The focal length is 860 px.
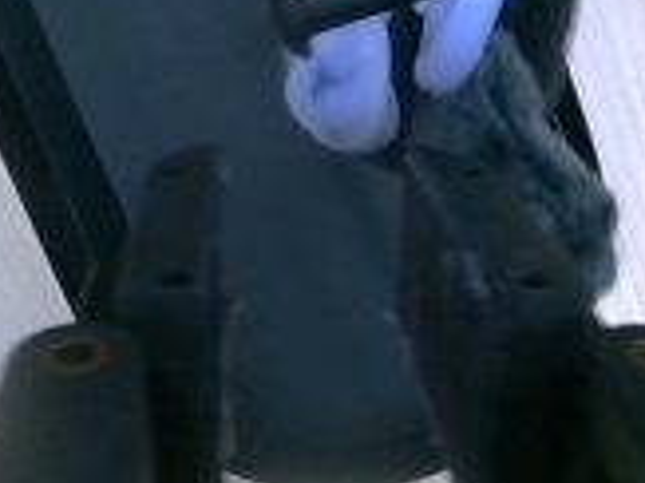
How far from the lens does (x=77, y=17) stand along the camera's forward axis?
258mm

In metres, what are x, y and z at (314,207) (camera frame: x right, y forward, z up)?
(-0.003, 0.269, 0.011)

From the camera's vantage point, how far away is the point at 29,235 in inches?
10.77

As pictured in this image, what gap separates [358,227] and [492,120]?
0.16m

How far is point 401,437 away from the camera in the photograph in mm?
282

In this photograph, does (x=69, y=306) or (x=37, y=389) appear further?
(x=69, y=306)

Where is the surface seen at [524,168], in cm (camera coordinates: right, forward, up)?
(2.5, 10.9, 0.9)

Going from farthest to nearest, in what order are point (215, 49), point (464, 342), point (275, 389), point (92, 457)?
point (275, 389)
point (215, 49)
point (464, 342)
point (92, 457)

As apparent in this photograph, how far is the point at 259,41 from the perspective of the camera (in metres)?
0.26

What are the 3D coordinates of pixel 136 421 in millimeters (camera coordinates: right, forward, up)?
(-14, 64, -13)

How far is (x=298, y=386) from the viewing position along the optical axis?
0.919 feet

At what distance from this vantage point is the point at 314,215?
26.9cm

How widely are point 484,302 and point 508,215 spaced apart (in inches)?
0.59

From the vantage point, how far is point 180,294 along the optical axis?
3.05 inches

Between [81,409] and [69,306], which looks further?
[69,306]

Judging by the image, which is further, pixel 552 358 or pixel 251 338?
pixel 251 338

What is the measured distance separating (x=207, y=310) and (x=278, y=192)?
190mm

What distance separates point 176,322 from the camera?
77 millimetres

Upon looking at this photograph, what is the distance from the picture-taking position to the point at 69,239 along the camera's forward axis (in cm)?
27.3

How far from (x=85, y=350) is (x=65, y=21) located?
0.21 m

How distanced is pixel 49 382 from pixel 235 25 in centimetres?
20.6

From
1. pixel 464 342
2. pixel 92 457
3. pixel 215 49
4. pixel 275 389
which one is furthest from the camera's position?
pixel 275 389
